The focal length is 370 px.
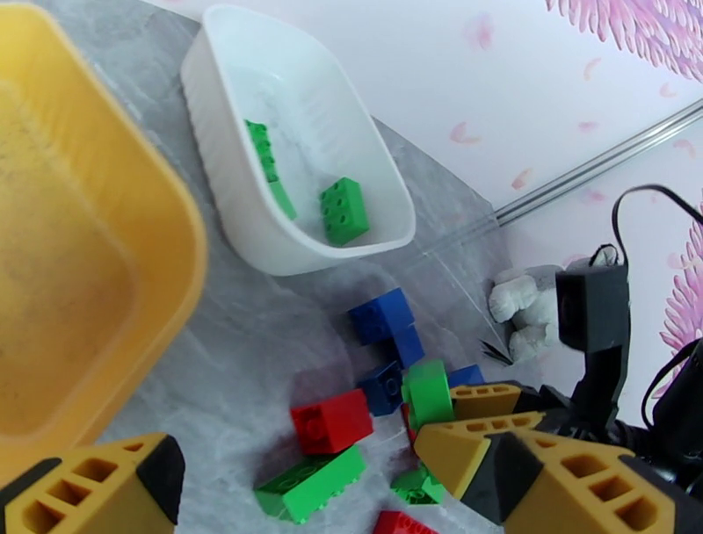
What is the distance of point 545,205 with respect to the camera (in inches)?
28.29

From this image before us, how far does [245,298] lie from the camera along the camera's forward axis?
0.23 m

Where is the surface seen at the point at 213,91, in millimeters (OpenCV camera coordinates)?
(-86, -122, 212)

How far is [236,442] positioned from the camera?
0.19 meters

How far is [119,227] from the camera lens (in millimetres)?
173

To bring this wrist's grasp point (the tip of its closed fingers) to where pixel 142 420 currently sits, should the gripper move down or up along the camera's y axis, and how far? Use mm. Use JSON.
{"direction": "down", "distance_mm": 26}

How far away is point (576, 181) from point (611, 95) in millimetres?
237

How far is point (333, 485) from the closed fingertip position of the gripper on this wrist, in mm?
121

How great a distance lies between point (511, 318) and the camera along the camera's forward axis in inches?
22.67

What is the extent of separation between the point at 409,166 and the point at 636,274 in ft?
1.72

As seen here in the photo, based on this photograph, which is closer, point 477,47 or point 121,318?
point 121,318

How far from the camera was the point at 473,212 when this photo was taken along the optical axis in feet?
2.11

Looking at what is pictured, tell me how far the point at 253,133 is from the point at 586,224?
0.70 meters

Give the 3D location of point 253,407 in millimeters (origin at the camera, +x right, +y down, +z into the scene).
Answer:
(-53, 79, 208)

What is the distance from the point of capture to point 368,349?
30.1 cm

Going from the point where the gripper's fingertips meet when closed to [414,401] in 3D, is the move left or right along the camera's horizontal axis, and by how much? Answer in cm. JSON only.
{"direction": "right", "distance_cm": 3.5}

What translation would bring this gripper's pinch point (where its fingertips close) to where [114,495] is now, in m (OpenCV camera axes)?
(-0.050, -0.002, -0.036)

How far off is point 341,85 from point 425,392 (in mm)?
292

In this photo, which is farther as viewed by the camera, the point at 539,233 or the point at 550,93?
the point at 539,233

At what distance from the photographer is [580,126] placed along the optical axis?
53.3 centimetres

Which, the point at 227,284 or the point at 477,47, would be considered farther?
the point at 477,47

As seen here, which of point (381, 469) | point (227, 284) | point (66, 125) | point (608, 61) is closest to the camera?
point (66, 125)

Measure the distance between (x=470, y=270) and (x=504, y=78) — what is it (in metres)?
0.29

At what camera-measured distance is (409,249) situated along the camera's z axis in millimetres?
412

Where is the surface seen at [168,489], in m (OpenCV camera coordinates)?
(-0.047, 0.058, 0.079)

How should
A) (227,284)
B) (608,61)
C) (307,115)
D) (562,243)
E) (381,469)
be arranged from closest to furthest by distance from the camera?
(227,284) → (381,469) → (307,115) → (608,61) → (562,243)

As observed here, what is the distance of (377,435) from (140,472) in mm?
231
